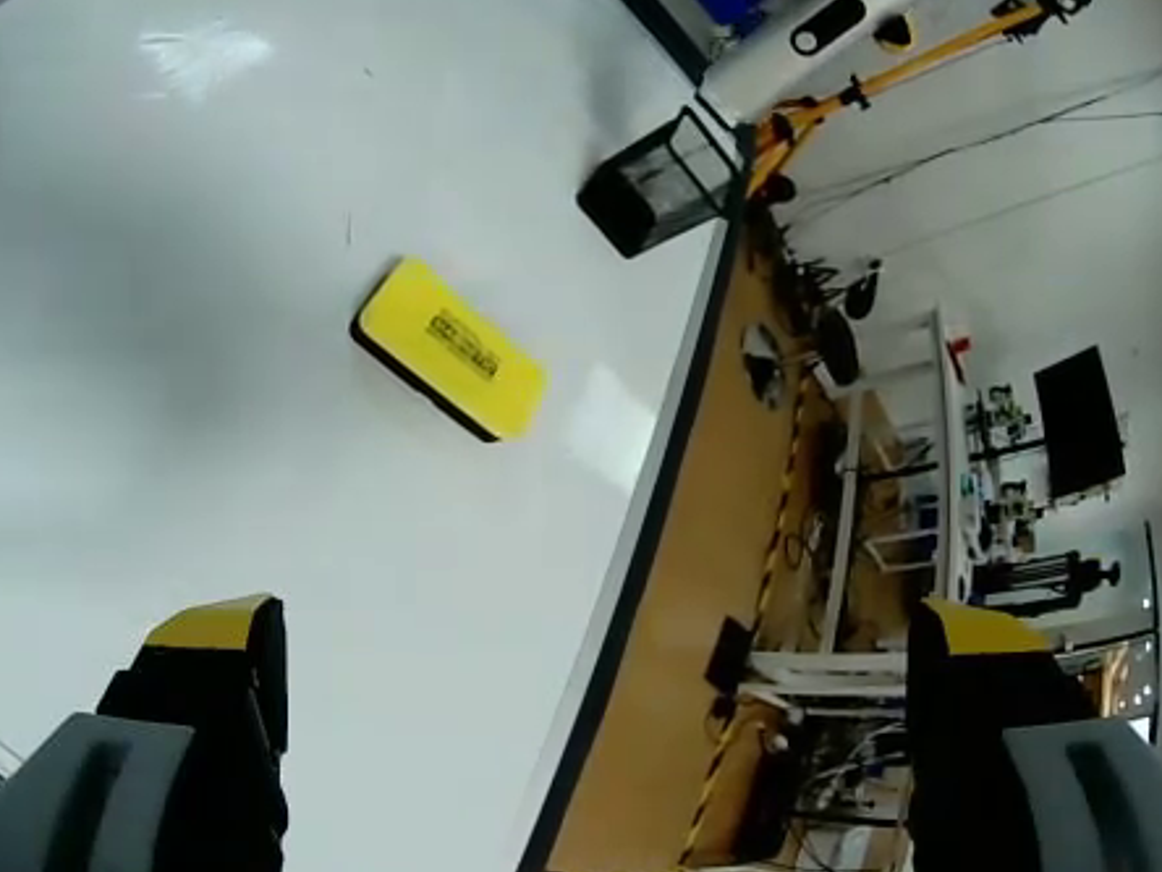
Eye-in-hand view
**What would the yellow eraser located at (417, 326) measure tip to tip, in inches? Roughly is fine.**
4 in

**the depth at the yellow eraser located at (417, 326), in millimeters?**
279 mm

